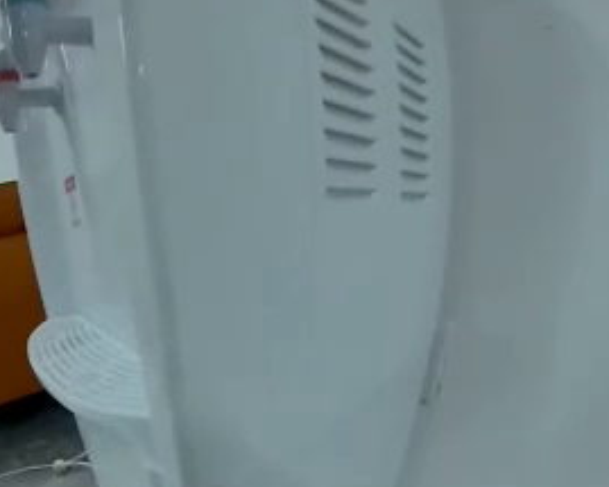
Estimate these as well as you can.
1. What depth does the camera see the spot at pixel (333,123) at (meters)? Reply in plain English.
The camera is separated from the spot at pixel (333,123) by 0.167 meters.
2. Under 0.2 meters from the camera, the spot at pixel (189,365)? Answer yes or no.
yes
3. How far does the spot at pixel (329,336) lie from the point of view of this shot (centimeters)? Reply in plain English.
The estimated depth of the spot at pixel (329,336) from the camera is 18.1 centimeters.
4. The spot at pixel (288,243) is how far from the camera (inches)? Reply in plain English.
Along the camera's viewing axis, the spot at pixel (288,243) is 5.9 inches out.
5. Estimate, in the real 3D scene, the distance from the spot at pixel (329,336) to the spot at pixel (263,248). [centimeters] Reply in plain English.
The distance separating the spot at pixel (329,336) and the spot at pixel (263,248) is roughly 7.0 centimeters.
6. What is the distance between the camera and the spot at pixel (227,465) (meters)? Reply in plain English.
The camera is separated from the spot at pixel (227,465) by 0.131 meters.
